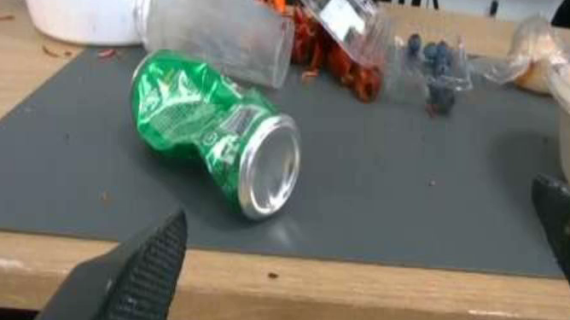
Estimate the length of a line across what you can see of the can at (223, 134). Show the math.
True size ≈ 14.3 cm
Opposite edges: (136, 69), (294, 187)
Size in the image = √((294 - 136)² + (187 - 69)²) = 197 px
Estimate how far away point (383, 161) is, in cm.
35.8
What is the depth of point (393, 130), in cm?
40.6
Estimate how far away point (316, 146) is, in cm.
36.4
